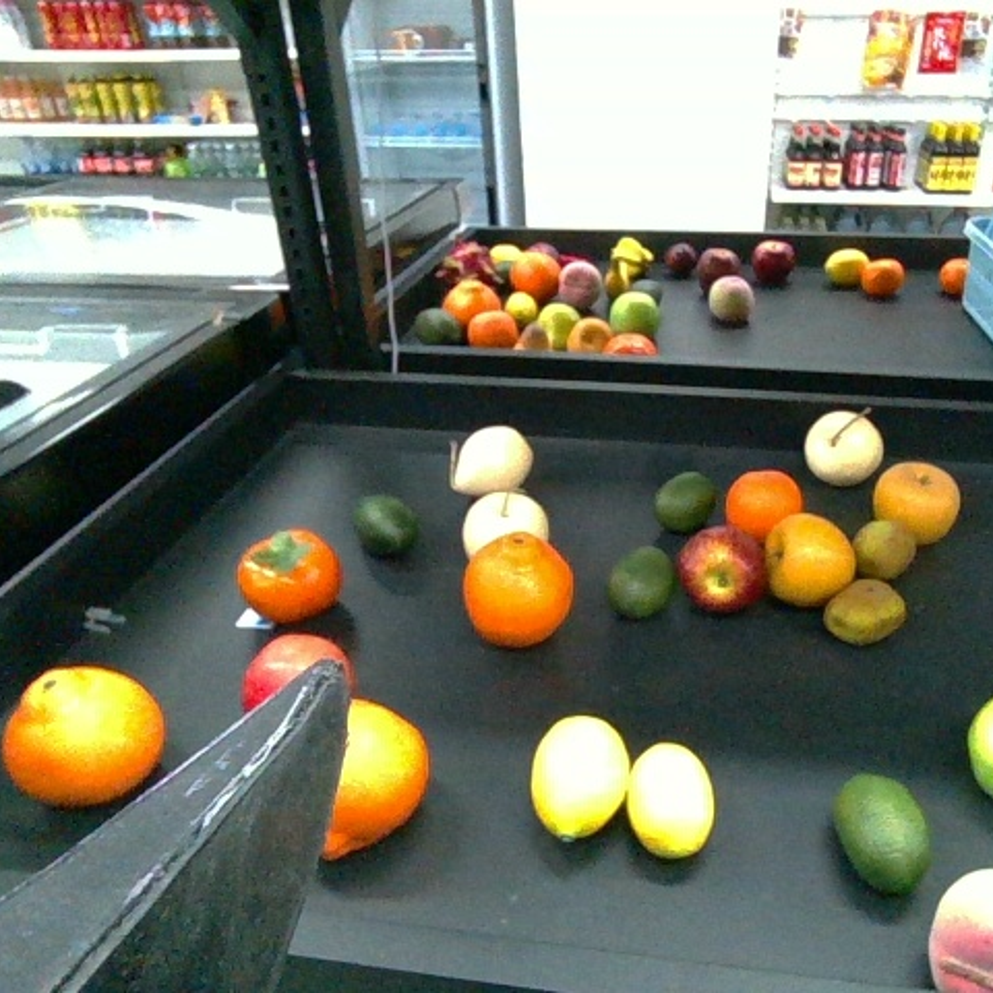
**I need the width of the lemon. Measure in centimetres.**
About 6.0 centimetres.

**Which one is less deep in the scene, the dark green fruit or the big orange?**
The dark green fruit is nearer.

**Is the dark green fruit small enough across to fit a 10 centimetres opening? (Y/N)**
Y.

